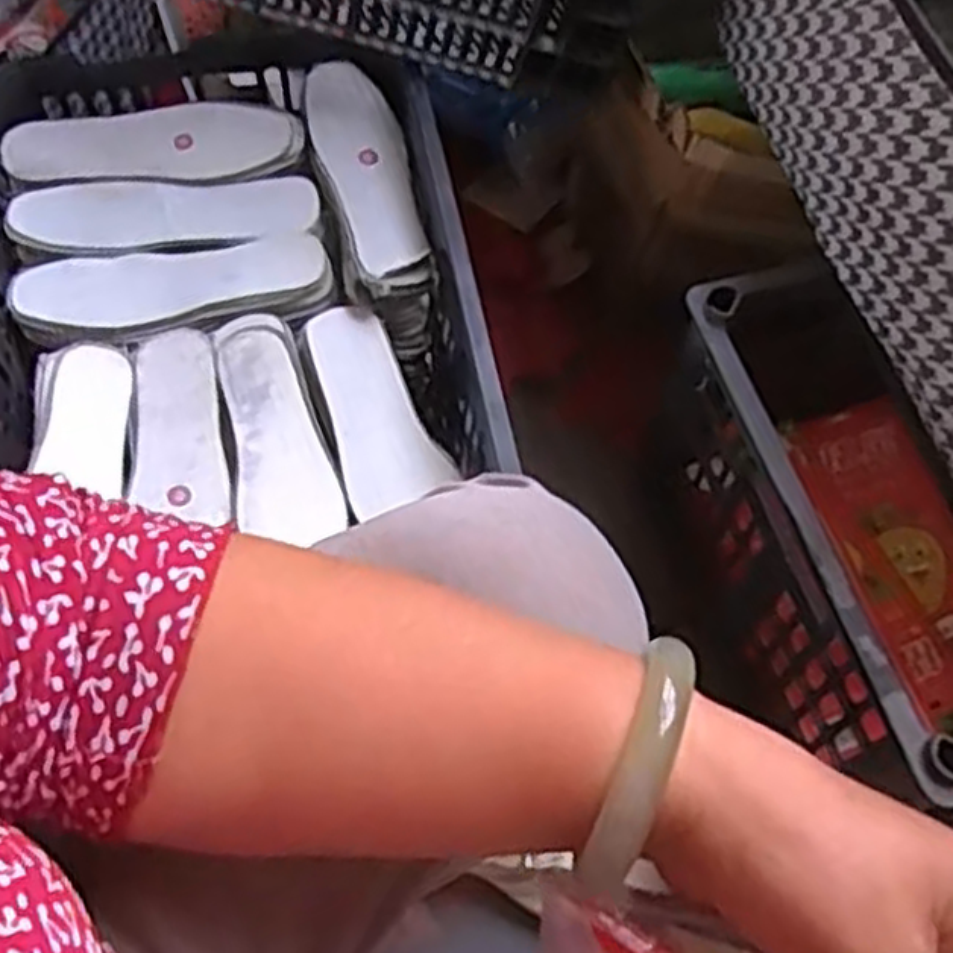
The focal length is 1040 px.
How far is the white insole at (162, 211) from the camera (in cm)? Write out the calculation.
Edge pixels: (4, 225), (320, 205)
Actual size ≈ 24.1 cm
Size in the image = sqrt((320 - 4)^2 + (225 - 205)^2) = 317 px
Distance from the camera = focal length * actual size / size in the image = 1040 * 24.1 / 317 = 79.1 cm
